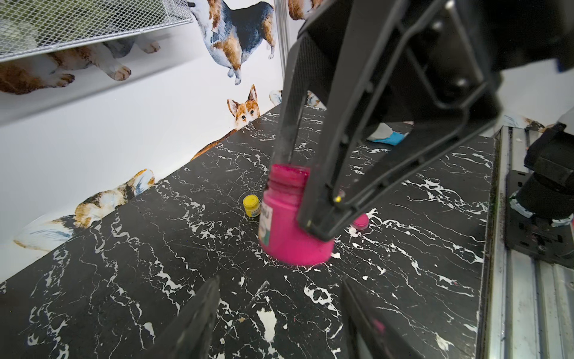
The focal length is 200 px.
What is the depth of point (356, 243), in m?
0.359
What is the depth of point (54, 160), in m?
0.440
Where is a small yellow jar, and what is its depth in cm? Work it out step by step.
Location: (251, 204)
Endpoints: (249, 195), (255, 217)
Apparent size = sqrt((255 - 249)^2 + (217 - 195)^2) = 23 px
Actual size ≈ 4.5 cm
Depth = focal length * actual size / apparent size = 200 * 4.5 / 23 = 39.1 cm
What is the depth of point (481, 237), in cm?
33.7
